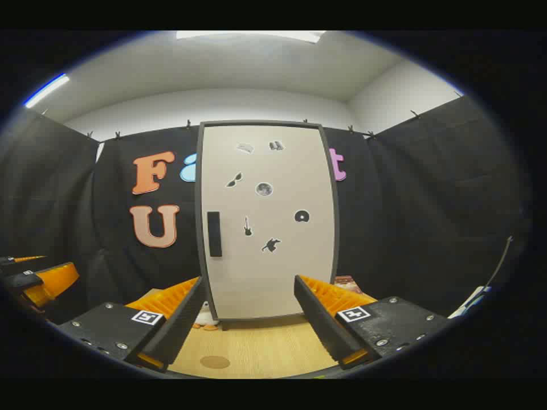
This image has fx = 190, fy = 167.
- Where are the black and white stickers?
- On the pale door
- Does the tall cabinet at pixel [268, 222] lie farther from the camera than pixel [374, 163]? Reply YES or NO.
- NO.
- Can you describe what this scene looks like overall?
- A pale door or cabinet front with a dark frame stands in the middle of a space lined with black curtains. Colourful letters hang on the curtains behind it, and black and orange gripper parts reach in from the lower part of the view. The floor looks like light wood.
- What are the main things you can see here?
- I can see a pale door with stickers and a dark handle, black curtains, colourful letters, ceiling lights, a light wooden floor and black and orange grippers.
